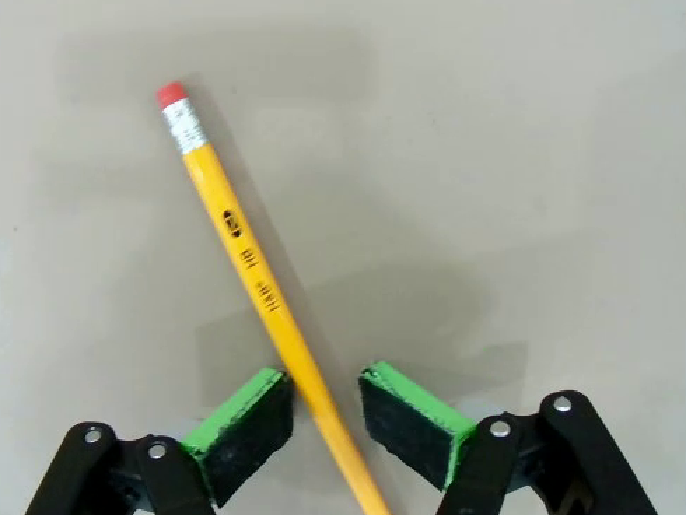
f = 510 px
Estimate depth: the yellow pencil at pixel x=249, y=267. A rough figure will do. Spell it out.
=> thirteen centimetres
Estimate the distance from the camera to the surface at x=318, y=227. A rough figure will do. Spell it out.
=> thirteen centimetres
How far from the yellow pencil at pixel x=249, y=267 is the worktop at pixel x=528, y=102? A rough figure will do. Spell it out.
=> nine centimetres
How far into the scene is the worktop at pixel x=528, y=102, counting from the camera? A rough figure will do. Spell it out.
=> twelve centimetres
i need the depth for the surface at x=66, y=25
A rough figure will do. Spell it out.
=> eleven centimetres
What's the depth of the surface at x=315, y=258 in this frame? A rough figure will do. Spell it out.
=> fourteen centimetres
